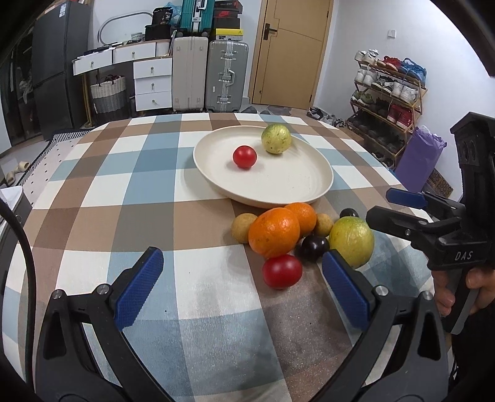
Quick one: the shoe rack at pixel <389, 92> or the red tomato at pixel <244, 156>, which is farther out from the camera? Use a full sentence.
Comparing the shoe rack at pixel <389, 92> and the red tomato at pixel <244, 156>, the more distant object is the shoe rack.

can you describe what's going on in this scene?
a gripper with blue pads is reaching over a table with a checked cloth, where a plate and a bunch of fruit and veg are laid out. behind it there are suitcases, white drawers, a wooden door and a rack full of shoes. a hand is also visible at the right, holding a black handle.

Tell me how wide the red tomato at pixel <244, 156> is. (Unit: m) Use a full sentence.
Side to side, the width of the red tomato at pixel <244, 156> is about 0.037 meters.

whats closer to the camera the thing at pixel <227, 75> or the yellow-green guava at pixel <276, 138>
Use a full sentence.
Weighing the thing at pixel <227, 75> against the yellow-green guava at pixel <276, 138> for camera distance, the nearer is the yellow-green guava.

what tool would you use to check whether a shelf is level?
a spirit level

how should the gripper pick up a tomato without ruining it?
close the soft pads slowly around its sides and squeeze just enough to lift it.

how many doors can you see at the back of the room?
just one

